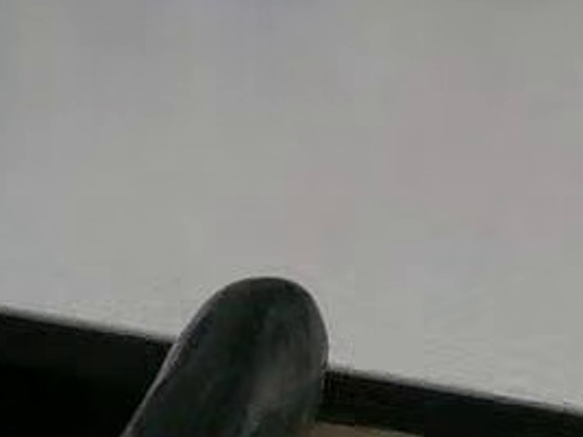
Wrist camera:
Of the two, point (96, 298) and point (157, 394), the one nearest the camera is point (157, 394).
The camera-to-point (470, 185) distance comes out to 339 millimetres.
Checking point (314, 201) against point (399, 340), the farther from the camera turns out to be point (314, 201).
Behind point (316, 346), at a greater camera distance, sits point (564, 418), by 122 millimetres.
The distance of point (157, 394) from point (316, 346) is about 29 millimetres.
